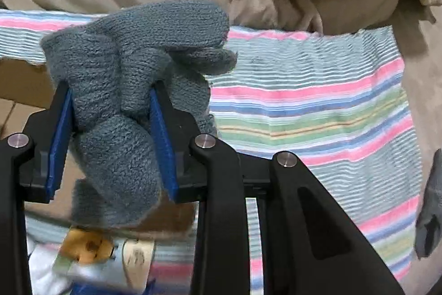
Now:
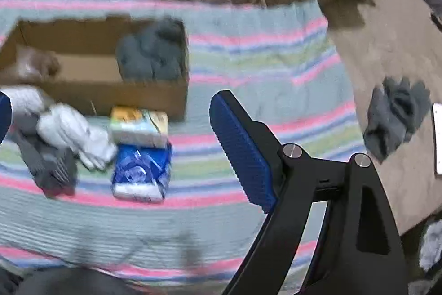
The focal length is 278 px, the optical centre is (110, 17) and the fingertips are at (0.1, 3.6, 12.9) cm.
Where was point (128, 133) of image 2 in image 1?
[84, 280]
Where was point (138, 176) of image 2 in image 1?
out of view
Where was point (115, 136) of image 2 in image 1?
[63, 276]
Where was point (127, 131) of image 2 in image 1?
[80, 278]
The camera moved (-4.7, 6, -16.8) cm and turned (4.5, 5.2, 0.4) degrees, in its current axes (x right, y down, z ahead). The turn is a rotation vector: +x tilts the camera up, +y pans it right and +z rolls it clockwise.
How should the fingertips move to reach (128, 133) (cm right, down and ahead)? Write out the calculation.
Same point in image 1: (84, 280)
Lens distortion: too large to triangulate
Depth ≈ 27.3 cm
Right of the camera ≈ 1.9 cm
Down from the camera ≈ 12.2 cm
From the fingertips = (right, down, depth) − fingertips = (1.9, 12.2, 27.3) − (0.1, 3.6, 12.9) = (1.8, 8.6, 14.4) cm
Between the fingers? no
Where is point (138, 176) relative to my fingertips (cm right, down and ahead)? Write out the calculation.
Same point in image 1: out of view, so can't triangulate
Depth ≈ 25.3 cm
Right of the camera ≈ 2.9 cm
Down from the camera ≈ 16.5 cm
From the fingertips = (right, down, depth) − fingertips = (2.9, 16.5, 25.3) − (0.1, 3.6, 12.9) = (2.8, 12.9, 12.4) cm
Between the fingers? no
